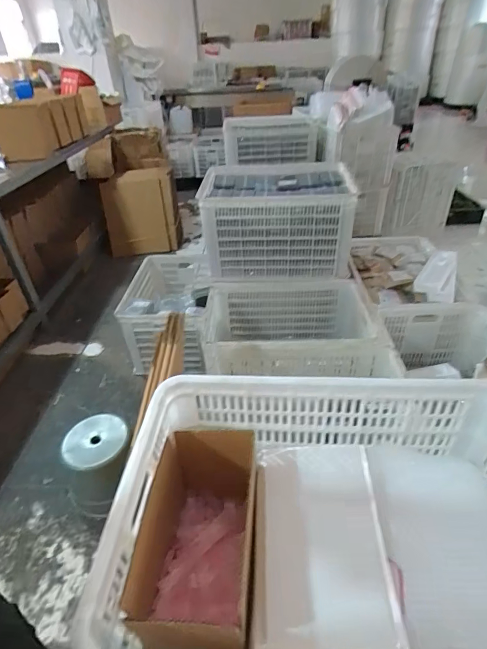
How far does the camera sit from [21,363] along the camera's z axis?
1860 mm

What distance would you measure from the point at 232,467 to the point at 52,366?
58.14 inches

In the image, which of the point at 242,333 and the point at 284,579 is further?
the point at 242,333

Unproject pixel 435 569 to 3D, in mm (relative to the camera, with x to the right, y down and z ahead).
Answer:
(284, 363, 552)

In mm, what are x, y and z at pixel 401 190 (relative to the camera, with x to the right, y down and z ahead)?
(914, -776, 2162)

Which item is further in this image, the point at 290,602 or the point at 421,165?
the point at 421,165

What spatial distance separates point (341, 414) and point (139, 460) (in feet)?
1.197

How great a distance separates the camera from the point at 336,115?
6.355 ft

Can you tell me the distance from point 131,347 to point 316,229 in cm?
92.9

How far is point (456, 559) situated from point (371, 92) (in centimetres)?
202.3

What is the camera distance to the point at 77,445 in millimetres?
1207

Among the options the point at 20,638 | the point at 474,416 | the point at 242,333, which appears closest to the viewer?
the point at 20,638

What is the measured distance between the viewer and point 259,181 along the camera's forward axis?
144.1cm

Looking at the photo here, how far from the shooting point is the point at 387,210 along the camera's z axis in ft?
7.171

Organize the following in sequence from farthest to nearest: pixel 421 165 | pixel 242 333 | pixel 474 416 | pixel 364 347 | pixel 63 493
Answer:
pixel 421 165
pixel 242 333
pixel 63 493
pixel 364 347
pixel 474 416

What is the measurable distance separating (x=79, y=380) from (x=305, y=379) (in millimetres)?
1392

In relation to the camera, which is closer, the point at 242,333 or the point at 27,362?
the point at 242,333

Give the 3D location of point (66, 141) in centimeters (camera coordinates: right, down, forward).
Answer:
(-103.3, -106.9, 217.8)

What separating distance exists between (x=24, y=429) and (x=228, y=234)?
1149 millimetres

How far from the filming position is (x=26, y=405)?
1638 mm

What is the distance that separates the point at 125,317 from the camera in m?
1.551

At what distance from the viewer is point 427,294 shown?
53.76 inches

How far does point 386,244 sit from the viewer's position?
1.690 m
